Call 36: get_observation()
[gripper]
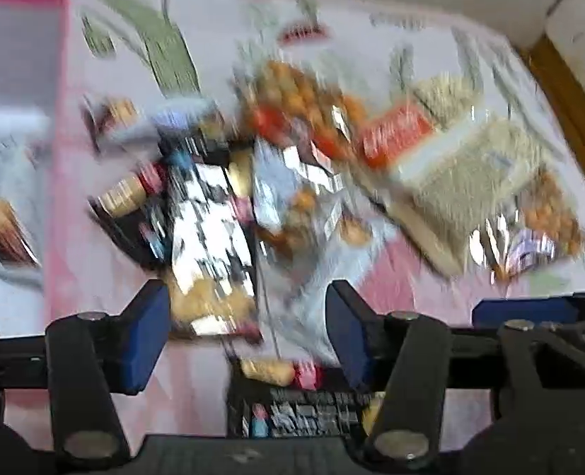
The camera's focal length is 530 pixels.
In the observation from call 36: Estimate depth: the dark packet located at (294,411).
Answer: Maybe 28.5 cm.
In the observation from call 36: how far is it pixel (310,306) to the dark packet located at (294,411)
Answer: About 6.7 cm apart.
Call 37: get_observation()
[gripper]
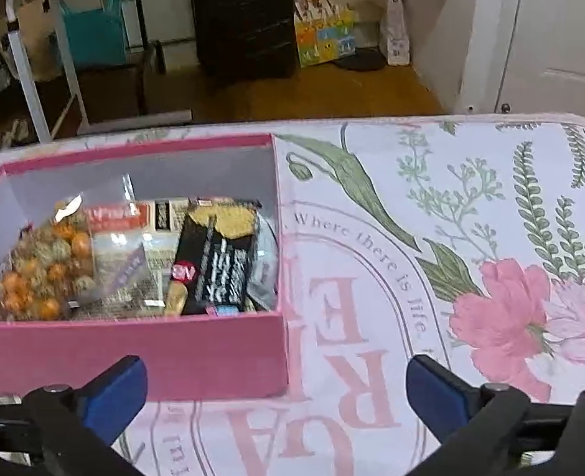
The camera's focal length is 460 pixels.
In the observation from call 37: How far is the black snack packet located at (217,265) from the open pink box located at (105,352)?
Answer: Around 10.0 cm.
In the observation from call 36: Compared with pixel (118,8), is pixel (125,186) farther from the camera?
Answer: no
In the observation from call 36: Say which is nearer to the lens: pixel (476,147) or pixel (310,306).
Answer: That's pixel (310,306).
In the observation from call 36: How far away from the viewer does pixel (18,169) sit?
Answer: About 29.7 cm from the camera.
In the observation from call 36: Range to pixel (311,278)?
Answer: Its depth is about 33.3 cm.
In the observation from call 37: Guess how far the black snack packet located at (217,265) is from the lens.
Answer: Roughly 32.7 cm.
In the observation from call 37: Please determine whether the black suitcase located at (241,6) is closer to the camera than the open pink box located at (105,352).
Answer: no
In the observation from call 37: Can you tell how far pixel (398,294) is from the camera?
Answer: Looks like 41.6 cm.
